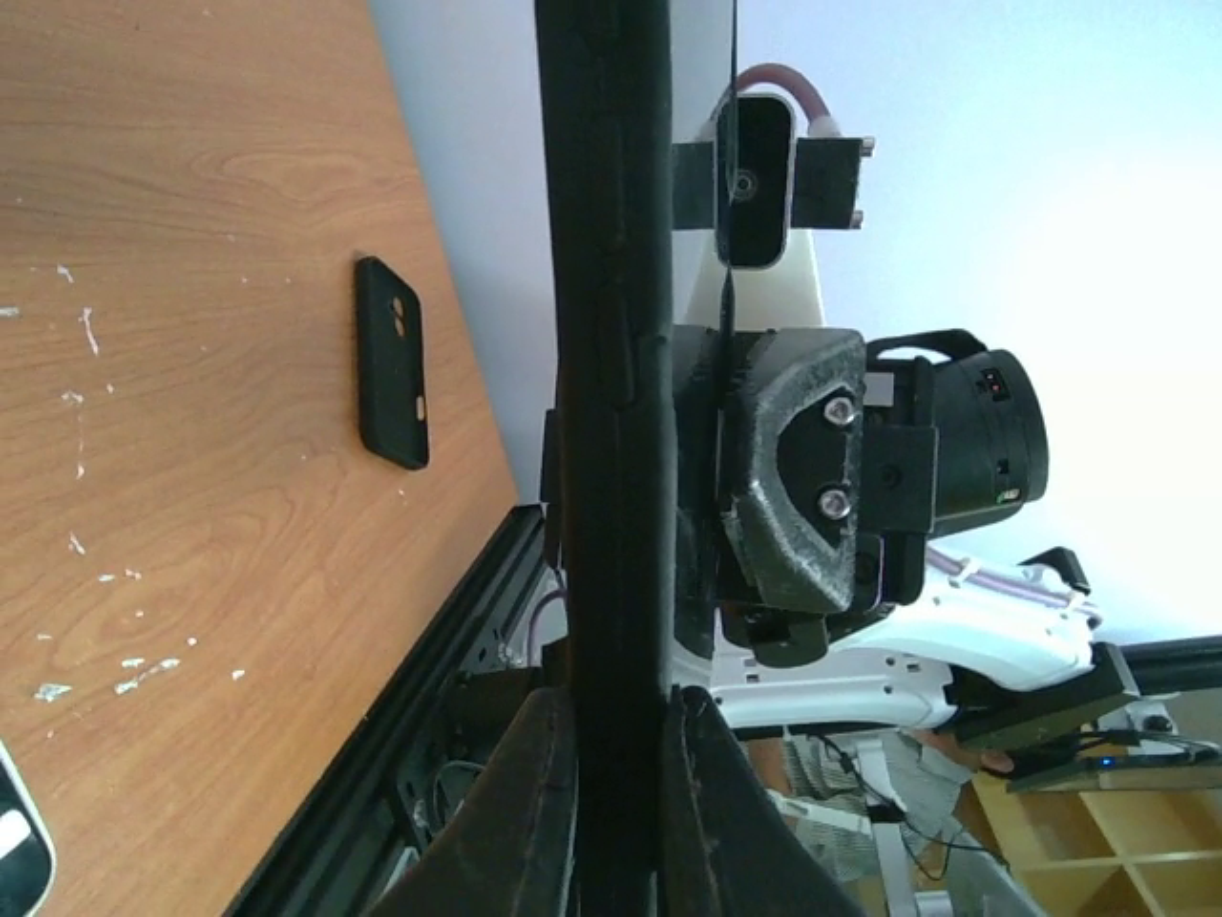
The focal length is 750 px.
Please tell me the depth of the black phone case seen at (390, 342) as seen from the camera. I'd estimate 544 millimeters.
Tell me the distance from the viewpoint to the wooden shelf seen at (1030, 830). 3378 millimeters from the camera.
